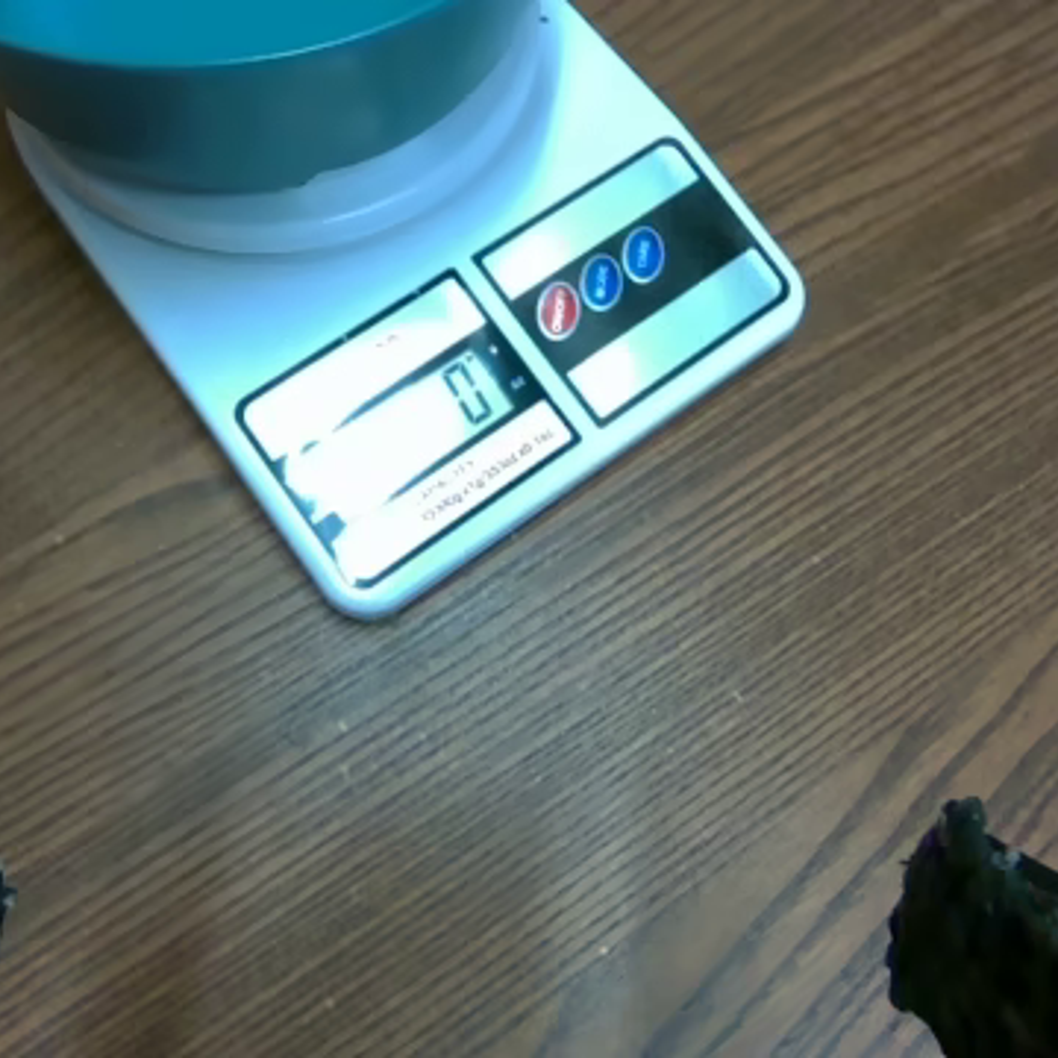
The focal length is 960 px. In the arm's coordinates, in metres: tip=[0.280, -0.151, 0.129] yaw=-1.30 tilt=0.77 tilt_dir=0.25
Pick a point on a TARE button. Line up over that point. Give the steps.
TARE button: pixel (645, 251)
Spot straight below the gripper: (445, 855)
Gap right in the picture ≈ 0.050 m
Gap up in the picture ≈ 0.152 m
Picture right, in the arm's axes = (cos(yaw), sin(yaw)) = (cos(-1.30), sin(-1.30)) = (0.267, -0.964)
Picture up, in the arm's axes = (-sin(yaw), cos(yaw)) = (0.964, 0.267)
Move = gap right × picture right + gap up × picture up = 0.050 × (0.267, -0.964) + 0.152 × (0.964, 0.267) = (0.160, -0.008) m
Target = tip + move = (0.280, -0.151) + (0.160, -0.008) = (0.440, -0.159) m
Length of the move = √(0.160² + (-0.008)²) = 0.160 m
Lined up before the move (within 0.02 m)? 0.160 ≥ 0.02, so no
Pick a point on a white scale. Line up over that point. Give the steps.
White scale: pixel (442, 321)
Spot straight below the gripper: (445, 855)
Gap right in the picture ≈ -0.004 m
Gap up in the picture ≈ 0.128 m
Picture right, in the arm's axes = (cos(yaw), sin(yaw)) = (cos(-1.30), sin(-1.30)) = (0.267, -0.964)
Picture up, in the arm's axes = (-sin(yaw), cos(yaw)) = (0.964, 0.267)
Move = gap right × picture right + gap up × picture up = -0.004 × (0.267, -0.964) + 0.128 × (0.964, 0.267) = (0.122, 0.038) m
Target = tip + move = (0.280, -0.151) + (0.122, 0.038) = (0.402, -0.113) m
Length of the move = √(0.122² + 0.038²) = 0.128 m
Lined up before the move (within 0.02 m)? 0.128 ≥ 0.02, so no
